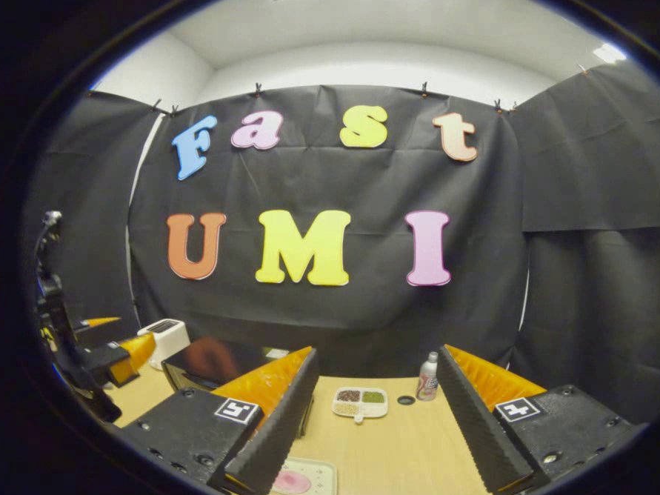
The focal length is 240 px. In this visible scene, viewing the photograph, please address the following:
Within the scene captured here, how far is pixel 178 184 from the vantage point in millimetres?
834

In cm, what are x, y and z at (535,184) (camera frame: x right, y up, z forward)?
(82.7, 32.2, 67.0)

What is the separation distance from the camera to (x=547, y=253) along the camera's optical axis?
2.005 ft

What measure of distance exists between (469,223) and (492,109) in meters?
0.766

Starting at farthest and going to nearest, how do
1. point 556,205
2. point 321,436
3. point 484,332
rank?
point 484,332, point 556,205, point 321,436

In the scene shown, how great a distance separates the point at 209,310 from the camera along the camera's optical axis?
82.8 cm

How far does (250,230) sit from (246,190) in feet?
0.614

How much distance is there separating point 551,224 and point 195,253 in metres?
1.380

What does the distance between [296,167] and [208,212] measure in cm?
40.7

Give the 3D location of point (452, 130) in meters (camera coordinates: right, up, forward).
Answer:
(0.517, 0.611, 0.839)

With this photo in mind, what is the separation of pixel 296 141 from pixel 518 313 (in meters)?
1.251

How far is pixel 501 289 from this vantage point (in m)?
0.745

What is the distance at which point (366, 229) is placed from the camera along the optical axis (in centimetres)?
84.8

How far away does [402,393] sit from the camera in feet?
1.938

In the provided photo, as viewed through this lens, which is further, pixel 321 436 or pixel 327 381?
pixel 327 381

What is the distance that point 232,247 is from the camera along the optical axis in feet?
2.804

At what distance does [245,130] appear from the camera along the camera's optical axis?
2.953 ft

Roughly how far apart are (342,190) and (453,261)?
51.9 cm

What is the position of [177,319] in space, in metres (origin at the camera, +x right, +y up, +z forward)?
(-0.679, -0.326, 0.823)

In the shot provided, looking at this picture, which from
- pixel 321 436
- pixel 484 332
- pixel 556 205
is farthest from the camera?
pixel 484 332

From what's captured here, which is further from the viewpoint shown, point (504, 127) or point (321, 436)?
point (504, 127)

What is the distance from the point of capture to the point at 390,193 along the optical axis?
0.846 metres

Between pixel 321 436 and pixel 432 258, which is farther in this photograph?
pixel 432 258
